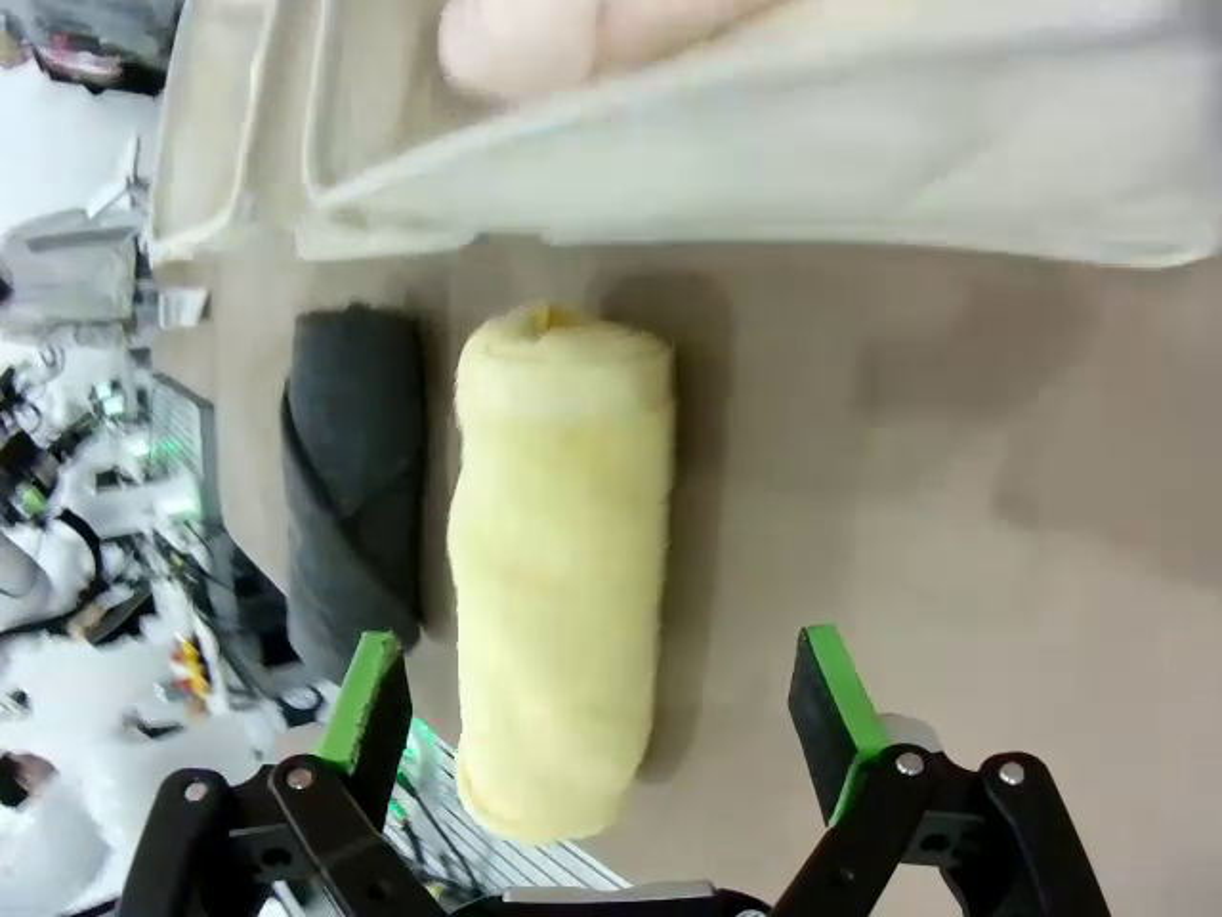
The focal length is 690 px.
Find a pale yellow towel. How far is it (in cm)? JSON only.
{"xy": [558, 575], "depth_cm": 23.5}
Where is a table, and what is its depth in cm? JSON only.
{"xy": [955, 440], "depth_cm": 19.2}
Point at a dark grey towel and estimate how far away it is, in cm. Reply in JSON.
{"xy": [354, 480], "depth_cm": 35.8}
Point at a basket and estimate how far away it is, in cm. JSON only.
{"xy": [860, 182], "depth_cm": 13.5}
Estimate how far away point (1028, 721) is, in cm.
18.0
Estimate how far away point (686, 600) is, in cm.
27.2
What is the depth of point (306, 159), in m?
0.224
